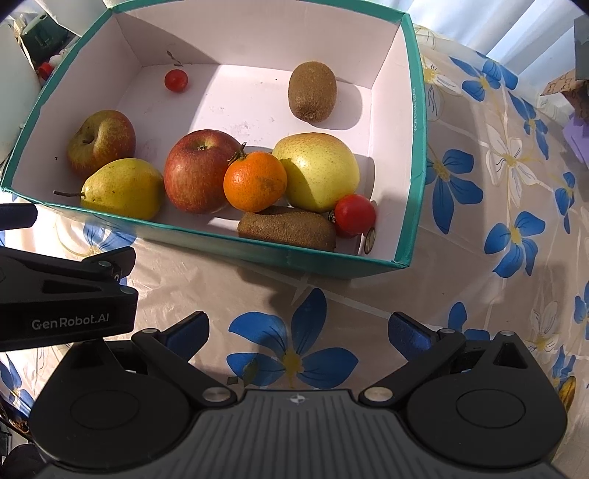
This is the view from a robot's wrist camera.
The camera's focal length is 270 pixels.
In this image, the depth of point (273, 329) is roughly 0.211 m.
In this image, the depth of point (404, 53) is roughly 0.156 m.
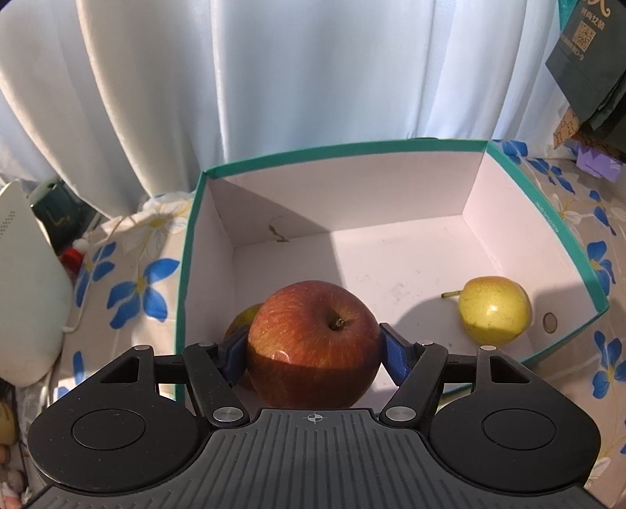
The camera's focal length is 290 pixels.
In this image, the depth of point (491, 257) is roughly 0.283 m.
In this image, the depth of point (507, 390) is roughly 0.061 m.
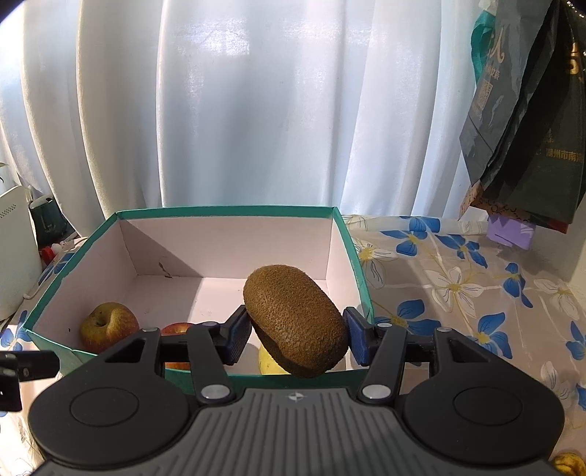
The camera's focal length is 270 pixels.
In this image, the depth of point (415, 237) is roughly 0.442 m.
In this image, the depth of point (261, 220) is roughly 0.311 m.
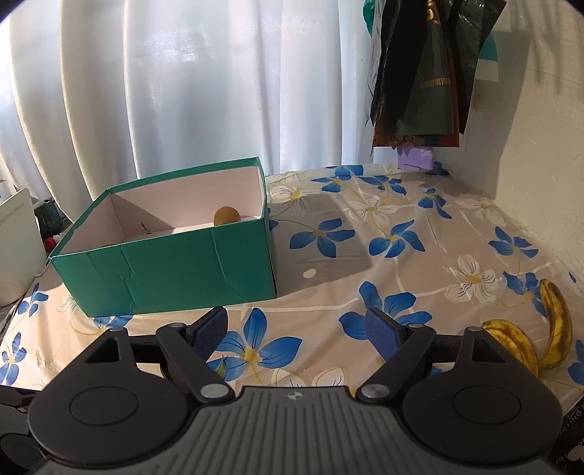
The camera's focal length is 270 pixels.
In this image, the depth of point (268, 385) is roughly 0.227 m.
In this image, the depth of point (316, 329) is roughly 0.278 m.
